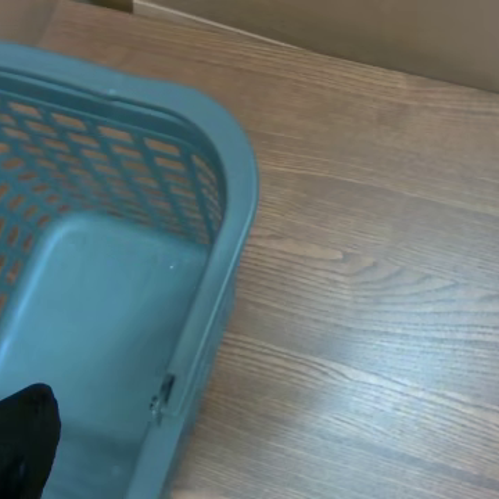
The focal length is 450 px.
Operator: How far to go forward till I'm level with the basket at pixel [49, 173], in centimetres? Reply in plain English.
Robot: The forward offset of the basket from the gripper's fingertips along the tool axis is 34.0 centimetres.
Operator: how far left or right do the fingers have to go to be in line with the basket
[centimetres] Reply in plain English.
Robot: Relative to the jaws, the side-to-side position of the basket is 22.4 centimetres left.
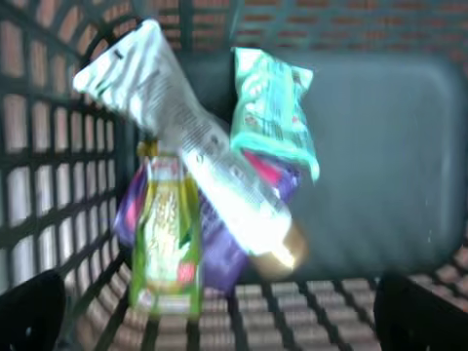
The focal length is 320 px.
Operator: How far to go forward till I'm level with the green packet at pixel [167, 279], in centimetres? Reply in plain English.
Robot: The forward offset of the green packet at pixel [167, 279] from the gripper's fingertips along the tool axis is 14.0 centimetres.
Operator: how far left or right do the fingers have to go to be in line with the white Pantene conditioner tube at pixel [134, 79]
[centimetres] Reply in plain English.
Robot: Relative to the jaws, the side-to-side position of the white Pantene conditioner tube is 7.0 centimetres left.
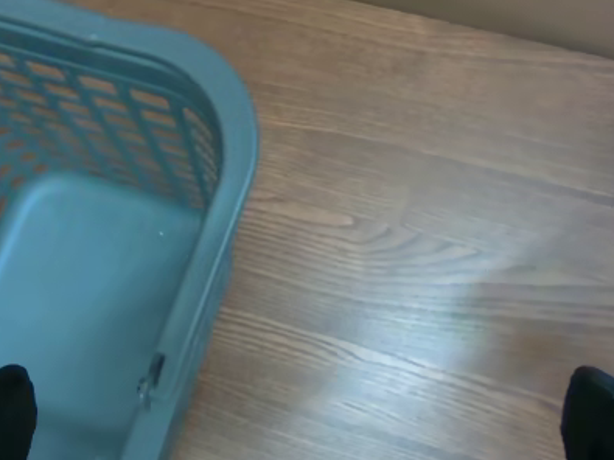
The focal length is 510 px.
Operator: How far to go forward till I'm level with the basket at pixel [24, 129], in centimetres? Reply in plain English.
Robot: The forward offset of the basket from the gripper's fingertips along the tool axis is 34.1 centimetres.
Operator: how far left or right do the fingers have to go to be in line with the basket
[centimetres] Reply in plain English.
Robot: Relative to the jaws, the side-to-side position of the basket is 22.5 centimetres left.
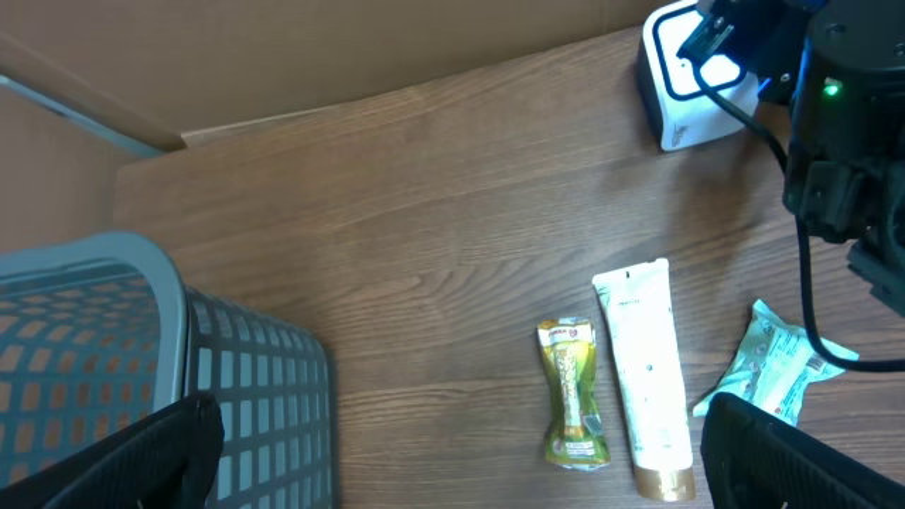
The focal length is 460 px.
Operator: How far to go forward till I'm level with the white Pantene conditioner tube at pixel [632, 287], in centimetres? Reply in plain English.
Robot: The forward offset of the white Pantene conditioner tube from the gripper's fingertips along the tool axis is 31.7 centimetres.
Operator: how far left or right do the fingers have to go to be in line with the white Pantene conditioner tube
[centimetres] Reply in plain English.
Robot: Relative to the jaws, the side-to-side position of the white Pantene conditioner tube is 17.3 centimetres right.
